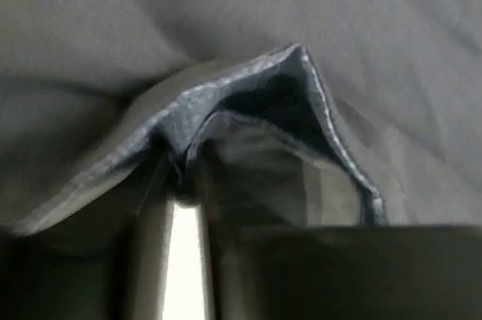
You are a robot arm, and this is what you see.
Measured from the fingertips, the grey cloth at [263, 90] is 3 cm away.
